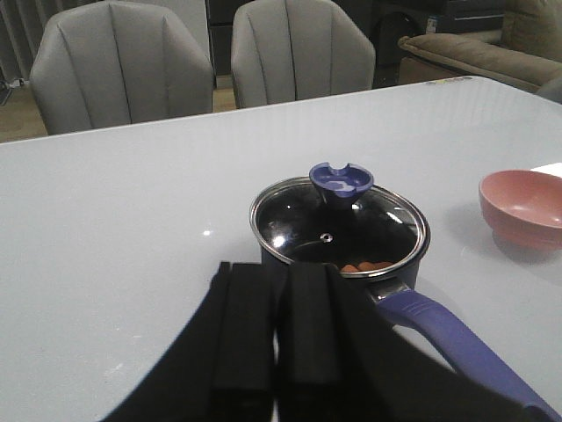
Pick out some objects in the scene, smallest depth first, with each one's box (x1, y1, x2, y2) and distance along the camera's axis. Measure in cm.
black pot with blue handle: [250, 163, 562, 422], 39.0 cm
pink bowl: [479, 170, 562, 251], 57.0 cm
gray chair: [30, 1, 213, 135], 121.6 cm
gray chair: [231, 0, 375, 107], 138.7 cm

